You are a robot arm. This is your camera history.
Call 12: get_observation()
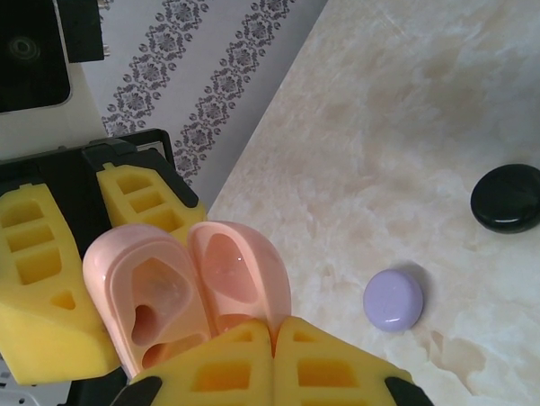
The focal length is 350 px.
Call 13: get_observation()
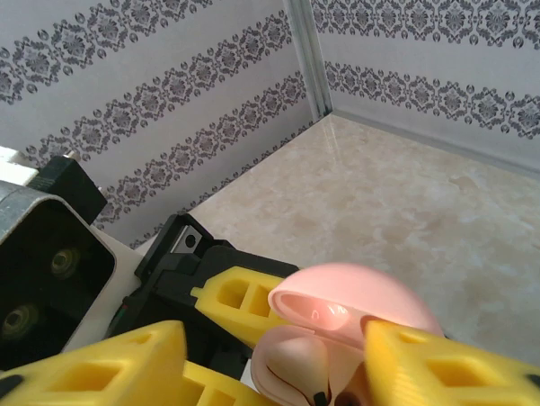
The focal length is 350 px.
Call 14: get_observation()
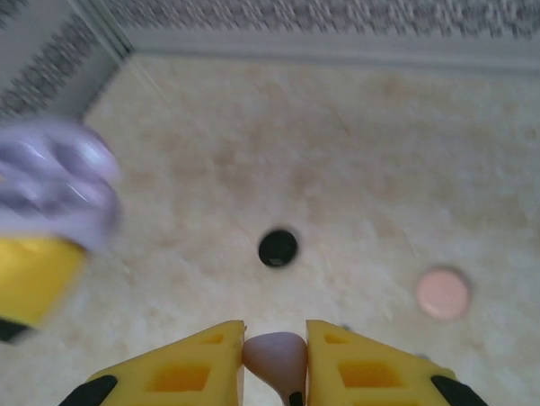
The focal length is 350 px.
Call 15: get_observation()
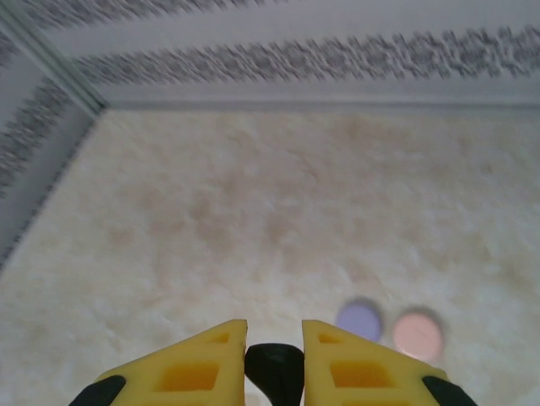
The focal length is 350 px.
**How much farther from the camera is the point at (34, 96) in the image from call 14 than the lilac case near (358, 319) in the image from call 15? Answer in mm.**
294 mm.

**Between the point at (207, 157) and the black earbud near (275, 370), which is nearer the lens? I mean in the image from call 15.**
The black earbud near (275, 370).

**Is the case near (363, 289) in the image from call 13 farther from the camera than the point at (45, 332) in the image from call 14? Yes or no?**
No.

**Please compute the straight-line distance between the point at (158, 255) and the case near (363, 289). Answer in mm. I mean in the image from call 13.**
95 mm.

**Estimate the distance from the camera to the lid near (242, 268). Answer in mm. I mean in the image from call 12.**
87 mm.

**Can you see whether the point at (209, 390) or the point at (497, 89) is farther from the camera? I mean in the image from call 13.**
The point at (497, 89).

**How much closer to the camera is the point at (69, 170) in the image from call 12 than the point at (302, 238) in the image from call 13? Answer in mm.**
426 mm.

